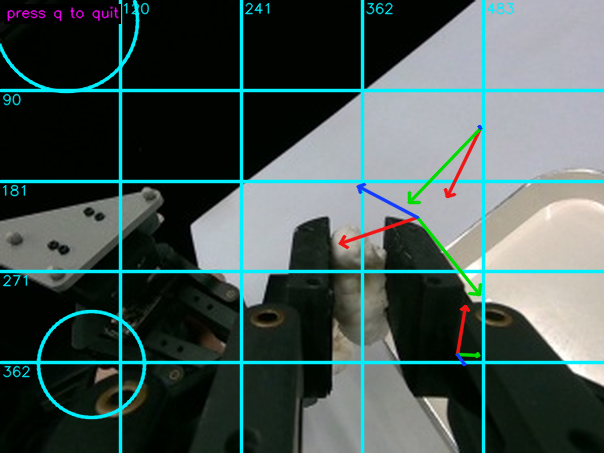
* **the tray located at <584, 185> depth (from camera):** 221 millimetres
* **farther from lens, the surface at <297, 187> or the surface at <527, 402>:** The surface at <297, 187>
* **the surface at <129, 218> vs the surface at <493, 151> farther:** The surface at <493, 151>
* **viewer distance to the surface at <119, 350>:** 207 millimetres
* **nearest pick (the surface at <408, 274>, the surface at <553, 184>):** The surface at <408, 274>
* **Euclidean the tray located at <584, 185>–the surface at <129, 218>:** 240 millimetres
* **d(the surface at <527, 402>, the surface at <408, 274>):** 35 millimetres
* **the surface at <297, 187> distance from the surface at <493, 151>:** 214 millimetres
